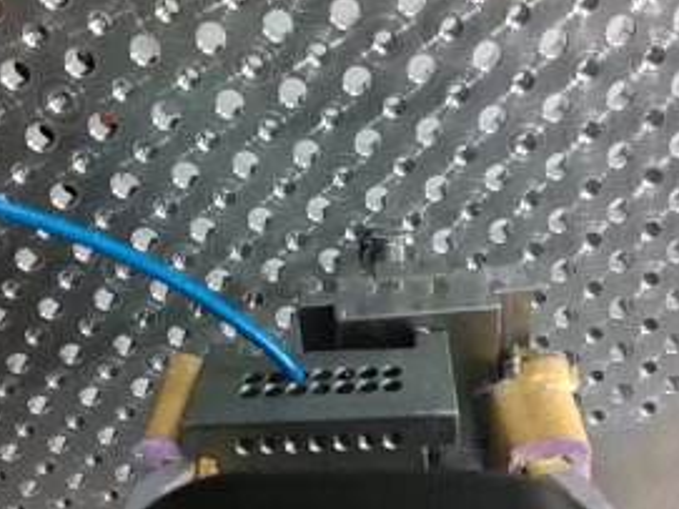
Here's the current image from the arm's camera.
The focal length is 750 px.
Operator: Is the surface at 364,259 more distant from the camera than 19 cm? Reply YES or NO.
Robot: YES
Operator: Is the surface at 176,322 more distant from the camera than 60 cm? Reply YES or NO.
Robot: NO
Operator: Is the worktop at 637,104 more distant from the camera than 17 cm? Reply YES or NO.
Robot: YES
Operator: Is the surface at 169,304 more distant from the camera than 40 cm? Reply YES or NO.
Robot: NO
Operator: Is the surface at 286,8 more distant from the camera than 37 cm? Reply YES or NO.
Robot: NO
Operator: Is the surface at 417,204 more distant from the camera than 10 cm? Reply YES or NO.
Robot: YES
